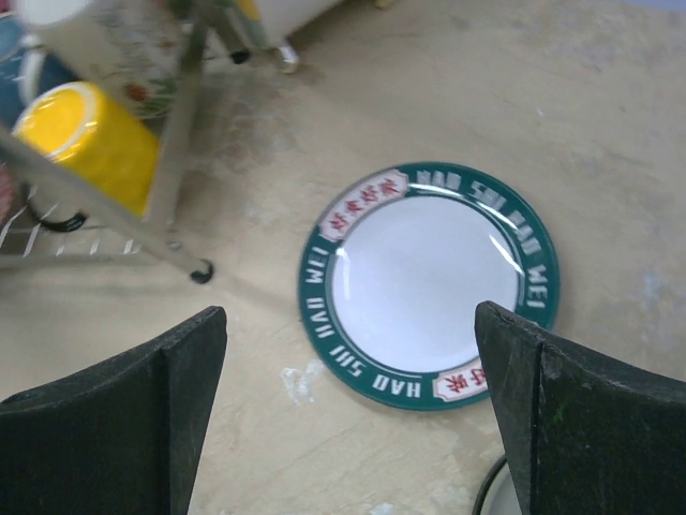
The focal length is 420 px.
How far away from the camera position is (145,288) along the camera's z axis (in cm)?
40.7

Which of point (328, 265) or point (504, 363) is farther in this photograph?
point (328, 265)

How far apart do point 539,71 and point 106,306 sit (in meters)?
0.472

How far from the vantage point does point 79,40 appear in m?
0.324

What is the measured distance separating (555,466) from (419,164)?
0.296m

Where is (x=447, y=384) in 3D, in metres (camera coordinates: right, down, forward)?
(0.070, 0.088, 0.304)

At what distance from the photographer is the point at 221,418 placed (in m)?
0.348

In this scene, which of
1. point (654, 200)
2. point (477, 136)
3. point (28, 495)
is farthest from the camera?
point (477, 136)

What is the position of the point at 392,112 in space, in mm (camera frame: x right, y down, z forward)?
(42, -147, 410)

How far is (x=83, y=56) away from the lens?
0.338 meters

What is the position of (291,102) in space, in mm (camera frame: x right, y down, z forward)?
(-62, -169, 442)

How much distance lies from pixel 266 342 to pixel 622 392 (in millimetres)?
318

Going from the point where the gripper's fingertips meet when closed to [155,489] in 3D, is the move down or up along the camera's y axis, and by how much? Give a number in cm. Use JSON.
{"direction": "down", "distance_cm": 3.7}

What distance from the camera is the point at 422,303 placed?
1.103 feet

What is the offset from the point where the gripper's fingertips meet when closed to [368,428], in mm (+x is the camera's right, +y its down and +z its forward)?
(15, 110, 171)

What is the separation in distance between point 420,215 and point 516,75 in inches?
6.68

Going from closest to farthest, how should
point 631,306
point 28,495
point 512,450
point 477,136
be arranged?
point 28,495 → point 512,450 → point 631,306 → point 477,136

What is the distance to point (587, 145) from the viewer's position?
355 mm

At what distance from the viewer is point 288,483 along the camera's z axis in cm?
32.0

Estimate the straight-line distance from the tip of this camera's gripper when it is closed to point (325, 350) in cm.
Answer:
18.4

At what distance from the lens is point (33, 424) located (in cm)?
6.1

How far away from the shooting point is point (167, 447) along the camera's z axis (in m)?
0.102

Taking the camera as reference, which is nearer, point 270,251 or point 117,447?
point 117,447

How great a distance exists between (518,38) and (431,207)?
0.664 ft

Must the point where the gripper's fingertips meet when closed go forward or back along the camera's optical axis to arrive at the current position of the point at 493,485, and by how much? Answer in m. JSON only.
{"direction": "forward", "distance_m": 0.121}

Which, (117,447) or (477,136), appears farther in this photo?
(477,136)

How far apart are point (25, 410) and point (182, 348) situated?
0.050 meters
